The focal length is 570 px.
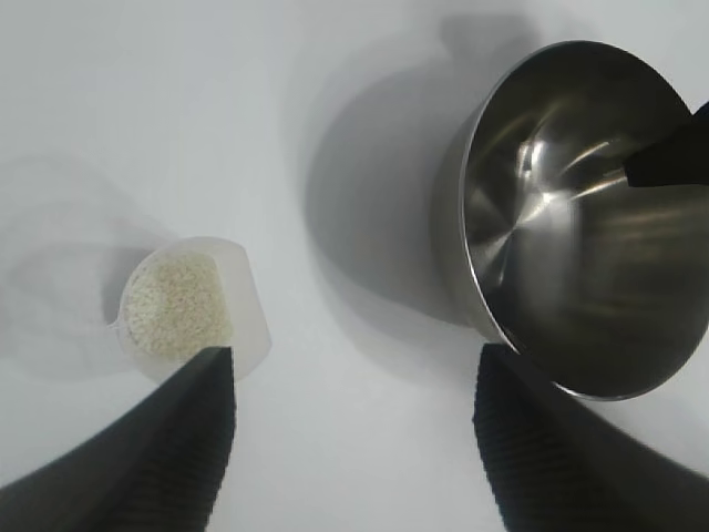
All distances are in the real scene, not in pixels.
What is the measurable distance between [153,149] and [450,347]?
23.8cm

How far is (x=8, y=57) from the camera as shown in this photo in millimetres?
312

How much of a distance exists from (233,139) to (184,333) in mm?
123

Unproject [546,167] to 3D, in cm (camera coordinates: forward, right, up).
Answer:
(40.7, 13.1, 5.9)

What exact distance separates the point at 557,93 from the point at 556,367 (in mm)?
172

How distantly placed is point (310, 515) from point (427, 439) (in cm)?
9.3

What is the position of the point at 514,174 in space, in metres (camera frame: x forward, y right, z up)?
(0.403, 0.107, 0.054)

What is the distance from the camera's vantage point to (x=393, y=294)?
396mm

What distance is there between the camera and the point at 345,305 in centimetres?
38.2

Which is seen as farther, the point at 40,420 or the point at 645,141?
the point at 645,141

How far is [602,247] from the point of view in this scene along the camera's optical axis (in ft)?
1.330

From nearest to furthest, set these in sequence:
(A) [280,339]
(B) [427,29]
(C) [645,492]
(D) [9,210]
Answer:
(C) [645,492]
(D) [9,210]
(A) [280,339]
(B) [427,29]

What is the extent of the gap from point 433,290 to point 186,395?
0.321 meters

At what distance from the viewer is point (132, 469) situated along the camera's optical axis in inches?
2.95

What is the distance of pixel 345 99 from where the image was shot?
392mm

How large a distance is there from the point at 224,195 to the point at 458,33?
0.714ft

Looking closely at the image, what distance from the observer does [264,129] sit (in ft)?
1.209

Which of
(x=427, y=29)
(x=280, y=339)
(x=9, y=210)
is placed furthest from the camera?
(x=427, y=29)

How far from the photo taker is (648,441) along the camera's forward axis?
458 millimetres

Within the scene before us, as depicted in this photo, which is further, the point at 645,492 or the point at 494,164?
the point at 494,164

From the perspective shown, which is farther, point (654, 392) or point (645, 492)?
point (654, 392)

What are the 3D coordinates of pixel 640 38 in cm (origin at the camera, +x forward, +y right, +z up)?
(50.3, 24.3, 18.6)

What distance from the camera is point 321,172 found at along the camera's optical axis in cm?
38.2
